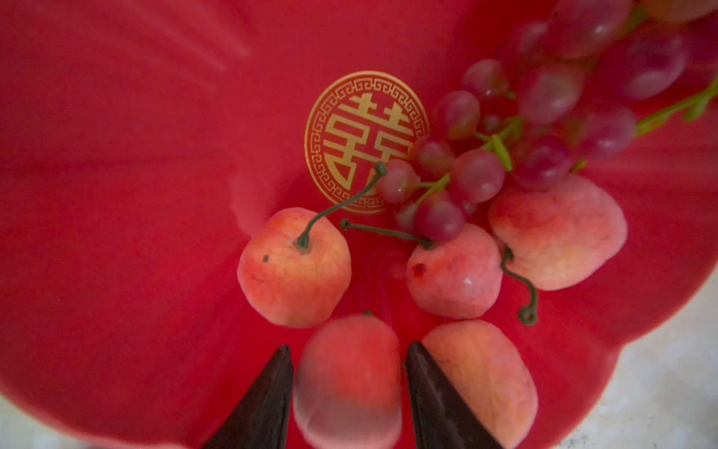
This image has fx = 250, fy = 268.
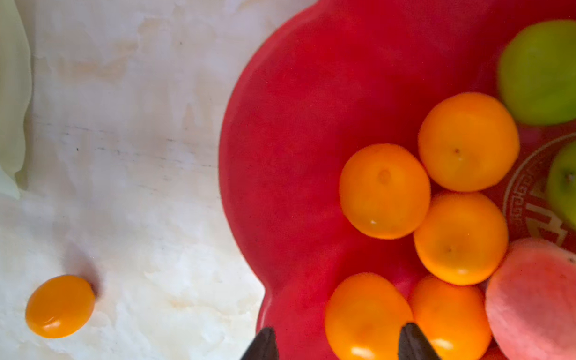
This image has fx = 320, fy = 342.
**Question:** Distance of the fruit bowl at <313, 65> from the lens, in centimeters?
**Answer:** 9.2 centimetres.

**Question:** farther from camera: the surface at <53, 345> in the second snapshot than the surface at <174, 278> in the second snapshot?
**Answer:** Yes.

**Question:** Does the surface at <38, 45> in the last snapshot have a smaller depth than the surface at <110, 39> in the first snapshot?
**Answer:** No.

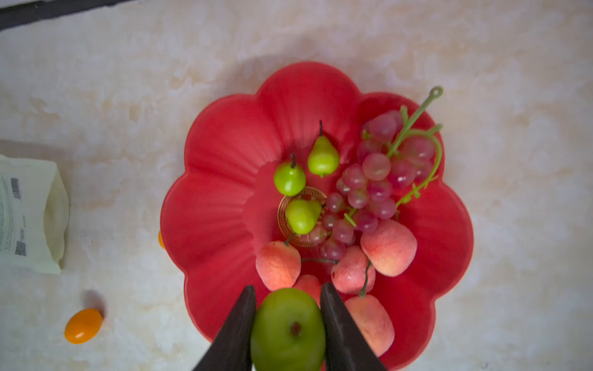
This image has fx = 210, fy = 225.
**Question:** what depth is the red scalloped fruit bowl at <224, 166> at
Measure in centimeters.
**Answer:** 20.4 centimetres.

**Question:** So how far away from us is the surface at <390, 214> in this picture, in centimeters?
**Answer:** 16.5 centimetres.

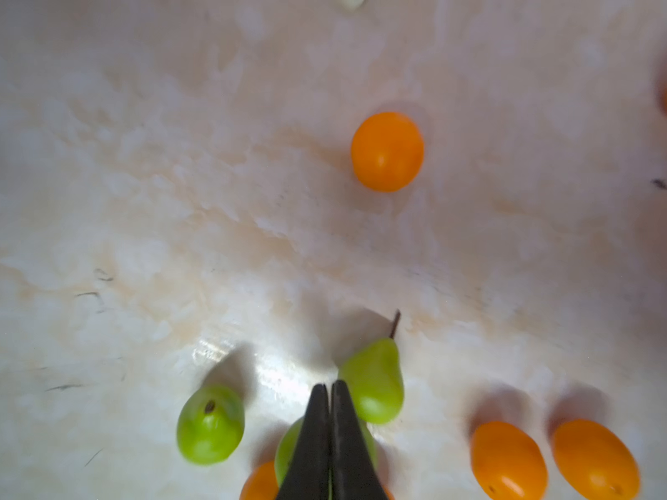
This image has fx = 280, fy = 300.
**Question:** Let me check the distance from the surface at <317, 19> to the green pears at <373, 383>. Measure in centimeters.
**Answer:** 16.4 centimetres.

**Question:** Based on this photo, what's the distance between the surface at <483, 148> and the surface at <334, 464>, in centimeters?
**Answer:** 14.6 centimetres.

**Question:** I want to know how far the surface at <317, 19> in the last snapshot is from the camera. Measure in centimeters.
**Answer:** 13.4 centimetres.

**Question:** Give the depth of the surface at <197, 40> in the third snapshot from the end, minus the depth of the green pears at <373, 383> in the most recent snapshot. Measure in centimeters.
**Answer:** 3.1 centimetres.

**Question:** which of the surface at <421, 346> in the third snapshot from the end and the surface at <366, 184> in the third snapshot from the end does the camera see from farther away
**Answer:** The surface at <366, 184> in the third snapshot from the end.

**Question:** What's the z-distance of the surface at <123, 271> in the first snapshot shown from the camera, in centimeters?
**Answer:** 8.7 centimetres.

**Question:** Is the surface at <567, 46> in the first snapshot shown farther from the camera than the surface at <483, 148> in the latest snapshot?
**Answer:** No.

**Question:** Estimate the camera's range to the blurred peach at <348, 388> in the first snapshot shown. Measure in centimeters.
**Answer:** 7.7 centimetres.

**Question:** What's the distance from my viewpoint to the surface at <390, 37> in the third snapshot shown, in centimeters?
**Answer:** 20.5 centimetres.

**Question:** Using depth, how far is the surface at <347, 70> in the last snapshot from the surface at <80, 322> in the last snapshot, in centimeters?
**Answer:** 18.2 centimetres.

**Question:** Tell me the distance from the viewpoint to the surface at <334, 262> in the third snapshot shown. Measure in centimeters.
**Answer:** 19.4 centimetres.

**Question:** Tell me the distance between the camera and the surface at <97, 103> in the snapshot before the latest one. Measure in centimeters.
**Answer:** 25.0 centimetres.

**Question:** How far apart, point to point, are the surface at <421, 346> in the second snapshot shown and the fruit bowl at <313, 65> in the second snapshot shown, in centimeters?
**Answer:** 7.7 centimetres.

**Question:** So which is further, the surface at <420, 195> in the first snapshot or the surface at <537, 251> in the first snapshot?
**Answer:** The surface at <420, 195> in the first snapshot.

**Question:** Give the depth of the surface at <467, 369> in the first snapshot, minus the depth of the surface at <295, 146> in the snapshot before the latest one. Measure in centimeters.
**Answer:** -12.8 centimetres.

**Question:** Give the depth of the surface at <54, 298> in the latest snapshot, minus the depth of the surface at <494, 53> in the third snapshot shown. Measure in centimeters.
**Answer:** -5.1 centimetres.

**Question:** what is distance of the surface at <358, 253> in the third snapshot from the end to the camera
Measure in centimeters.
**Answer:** 12.2 centimetres.

